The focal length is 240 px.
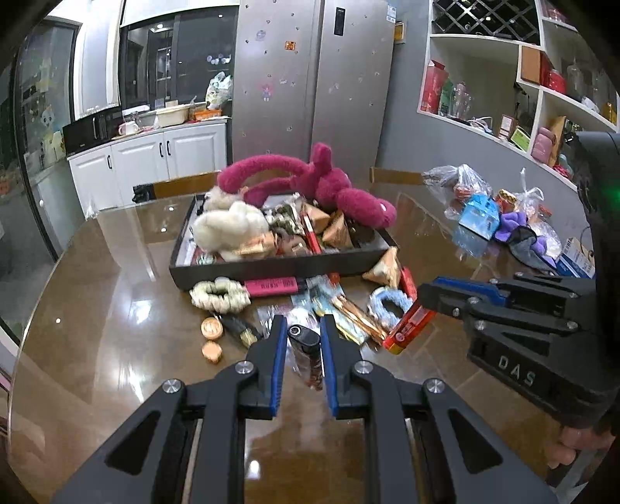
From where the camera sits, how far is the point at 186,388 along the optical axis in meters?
0.07

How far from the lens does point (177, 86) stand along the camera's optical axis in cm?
138.3

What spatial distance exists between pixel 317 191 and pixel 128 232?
14.74 inches

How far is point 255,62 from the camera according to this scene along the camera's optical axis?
2.841 ft

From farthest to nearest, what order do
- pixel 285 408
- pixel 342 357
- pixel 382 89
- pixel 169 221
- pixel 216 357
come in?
pixel 382 89, pixel 169 221, pixel 216 357, pixel 285 408, pixel 342 357

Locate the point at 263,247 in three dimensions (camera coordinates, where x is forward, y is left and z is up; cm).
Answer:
(27.8, 4.8, 1.4)

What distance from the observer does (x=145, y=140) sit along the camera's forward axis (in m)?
1.23

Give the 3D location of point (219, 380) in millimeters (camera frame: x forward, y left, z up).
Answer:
(71, 29, -41)

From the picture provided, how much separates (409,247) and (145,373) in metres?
0.45

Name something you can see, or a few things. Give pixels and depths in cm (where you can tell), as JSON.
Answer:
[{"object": "pink highlighter", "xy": [271, 288], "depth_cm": 29.1}, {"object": "red lighter", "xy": [408, 330], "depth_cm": 17.9}, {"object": "pale blue scrunchie", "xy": [387, 306], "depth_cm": 29.3}, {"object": "cluttered tabletop", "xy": [97, 317]}, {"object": "black tray", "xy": [271, 267], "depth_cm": 29.1}, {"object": "dark patterned lighter", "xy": [306, 351], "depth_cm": 11.4}]

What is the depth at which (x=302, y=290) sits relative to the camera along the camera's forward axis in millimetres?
298

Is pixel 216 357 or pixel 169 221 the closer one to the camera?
pixel 216 357

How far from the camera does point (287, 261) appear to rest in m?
0.29

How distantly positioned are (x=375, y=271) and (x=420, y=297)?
6.48 inches

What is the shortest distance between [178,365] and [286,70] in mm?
1304

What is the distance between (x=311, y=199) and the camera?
38.5 centimetres

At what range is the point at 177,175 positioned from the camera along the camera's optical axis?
148.7 cm

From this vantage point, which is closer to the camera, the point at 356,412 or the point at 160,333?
the point at 356,412
